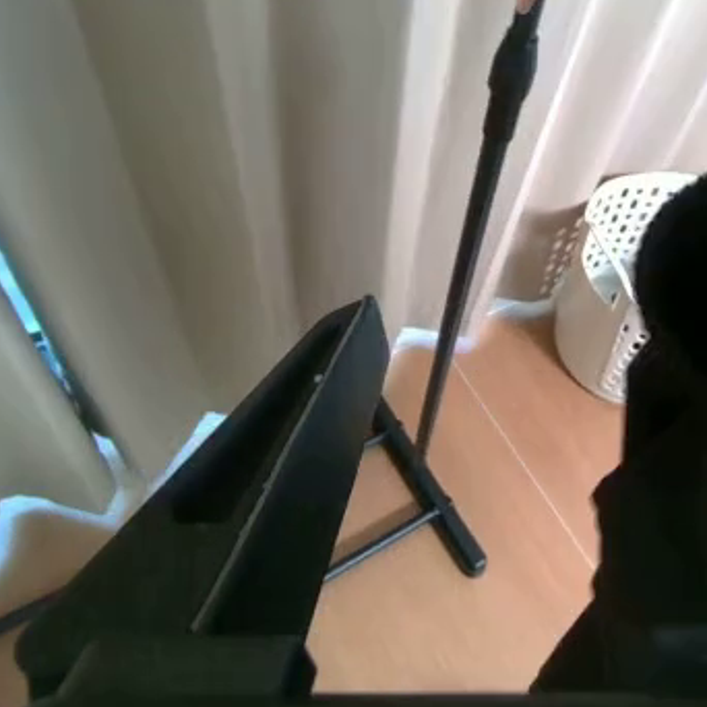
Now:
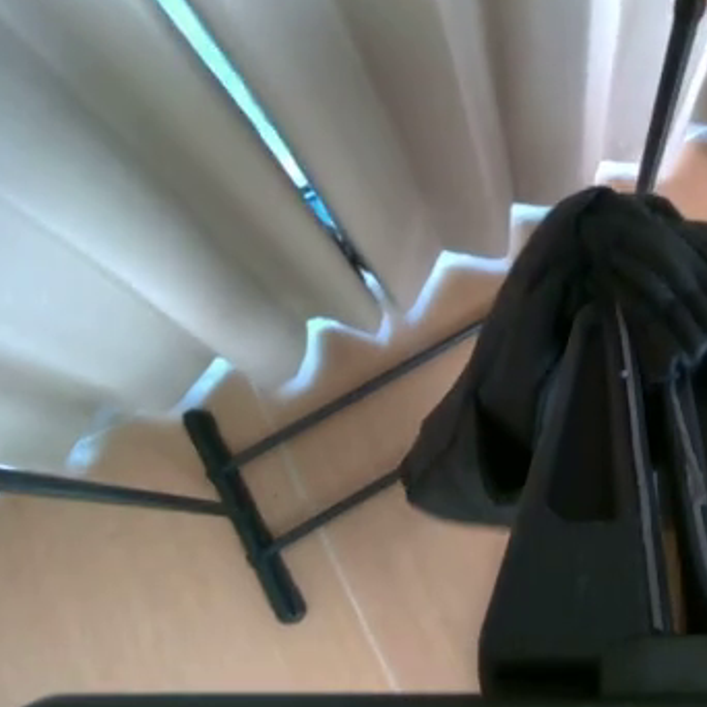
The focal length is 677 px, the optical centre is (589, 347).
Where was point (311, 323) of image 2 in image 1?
[5, 503]
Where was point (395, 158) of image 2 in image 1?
[157, 290]
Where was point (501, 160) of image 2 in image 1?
[290, 310]
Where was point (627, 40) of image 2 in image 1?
[434, 200]
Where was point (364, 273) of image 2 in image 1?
[98, 436]
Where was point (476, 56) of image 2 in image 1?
[268, 186]
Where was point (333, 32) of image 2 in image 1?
[90, 123]
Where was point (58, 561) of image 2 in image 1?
out of view
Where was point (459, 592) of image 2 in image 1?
out of view
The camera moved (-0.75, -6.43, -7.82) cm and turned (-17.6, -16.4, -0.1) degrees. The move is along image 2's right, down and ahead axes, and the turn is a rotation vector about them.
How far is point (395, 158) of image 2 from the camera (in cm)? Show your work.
Same point in image 1: (157, 290)
Lens distortion: small
Corrected for the turn = (157, 290) rotated by (17.6, 16.4, 0.1) degrees = (374, 88)
Disparity in y = 88 − 158 = -70 px
Pixels from centre = 88 − 347 = -259 px
Depth = (focal length × move down − pixels from centre × move ahead) ÷ disparity = (677 × (-6.43) − (-259) × (-7.82)) ÷ (-70) = (-4353.11 − 2025.38) ÷ (-70) = -6378.49 ÷ (-70) = 91.1 cm
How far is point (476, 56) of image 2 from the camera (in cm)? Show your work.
Same point in image 1: (268, 186)
Lens distortion: small
Corrected for the turn = (268, 186) rotated by (17.6, 16.4, 0.1) degrees = (459, -33)
Disparity in y = -33 − 56 = -89 px
Pixels from centre = -33 − 347 = -380 px
Depth = (focal length × move down − pixels from centre × move ahead) ÷ disparity = (677 × (-6.43) − (-380) × (-7.82)) ÷ (-89) = (-4353.11 − 2971.6) ÷ (-89) = -7324.71 ÷ (-89) = 82.3 cm
